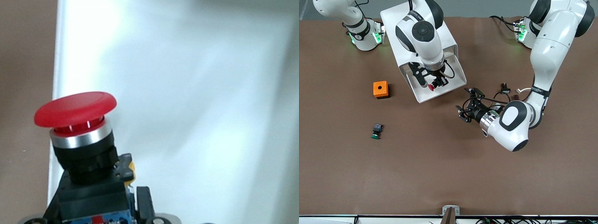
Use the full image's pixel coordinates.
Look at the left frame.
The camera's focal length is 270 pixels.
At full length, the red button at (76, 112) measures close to 39 mm.
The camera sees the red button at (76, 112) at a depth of 126 mm.
